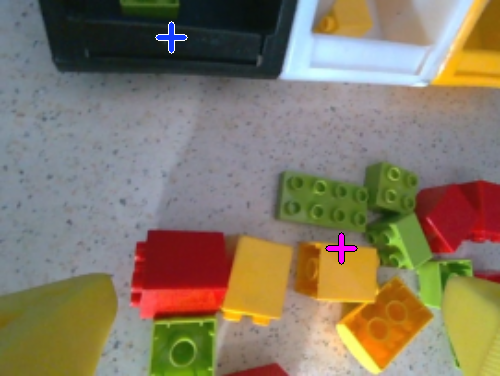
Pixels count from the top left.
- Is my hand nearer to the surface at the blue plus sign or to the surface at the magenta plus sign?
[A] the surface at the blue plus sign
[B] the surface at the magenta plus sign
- B
